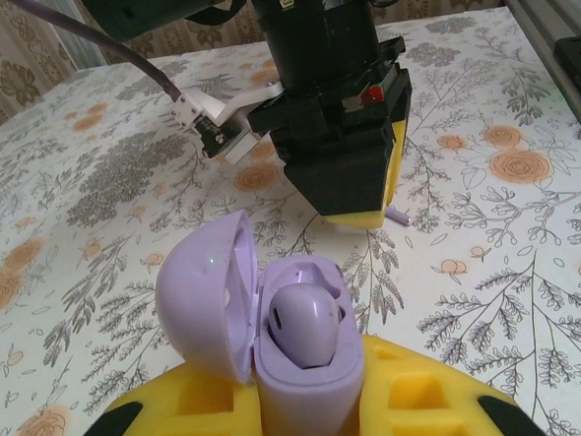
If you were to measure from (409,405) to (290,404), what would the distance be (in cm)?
2.3

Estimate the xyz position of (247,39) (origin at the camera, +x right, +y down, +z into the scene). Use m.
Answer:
(-0.074, -0.308, 0.662)

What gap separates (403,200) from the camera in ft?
0.878

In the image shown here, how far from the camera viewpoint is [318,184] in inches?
8.33

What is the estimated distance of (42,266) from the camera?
30.3 centimetres

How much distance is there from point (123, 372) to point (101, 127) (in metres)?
0.360

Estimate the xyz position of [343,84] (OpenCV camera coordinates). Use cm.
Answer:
(2.4, -6.1, 17.4)

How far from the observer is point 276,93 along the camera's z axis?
0.211 metres

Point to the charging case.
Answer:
[310,405]

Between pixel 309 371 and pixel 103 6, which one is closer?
pixel 309 371

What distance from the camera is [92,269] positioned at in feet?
0.945

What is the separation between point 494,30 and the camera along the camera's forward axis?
0.443 m

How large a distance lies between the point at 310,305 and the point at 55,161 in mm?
466

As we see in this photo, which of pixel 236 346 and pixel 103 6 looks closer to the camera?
pixel 236 346

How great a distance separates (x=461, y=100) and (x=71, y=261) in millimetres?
359

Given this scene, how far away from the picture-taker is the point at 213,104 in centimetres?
24.1

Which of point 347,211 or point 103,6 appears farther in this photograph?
point 347,211

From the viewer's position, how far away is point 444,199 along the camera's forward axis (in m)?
0.259
